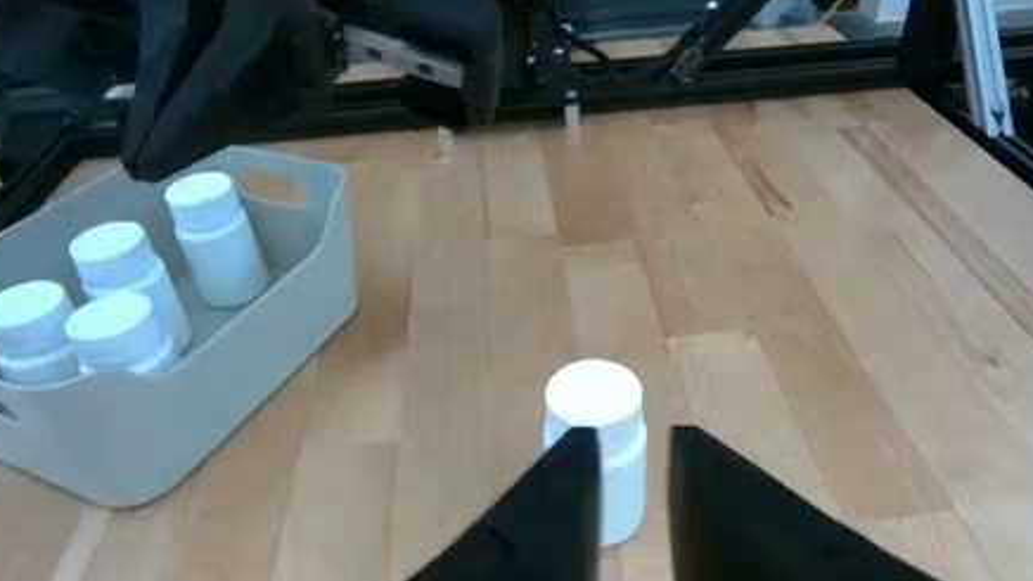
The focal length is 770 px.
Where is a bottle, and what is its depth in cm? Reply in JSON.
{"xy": [214, 231], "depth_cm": 41.9}
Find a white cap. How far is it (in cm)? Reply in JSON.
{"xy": [24, 314], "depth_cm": 33.5}
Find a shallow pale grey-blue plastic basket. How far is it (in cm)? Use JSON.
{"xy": [114, 432], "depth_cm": 31.0}
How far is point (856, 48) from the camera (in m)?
0.68
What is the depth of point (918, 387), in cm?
37.3
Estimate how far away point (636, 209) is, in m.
0.52
